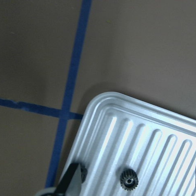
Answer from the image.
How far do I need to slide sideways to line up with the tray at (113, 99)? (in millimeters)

Left by 22 mm

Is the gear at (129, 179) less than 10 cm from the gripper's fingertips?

Yes

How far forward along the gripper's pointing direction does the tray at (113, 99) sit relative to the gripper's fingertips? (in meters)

0.062 m

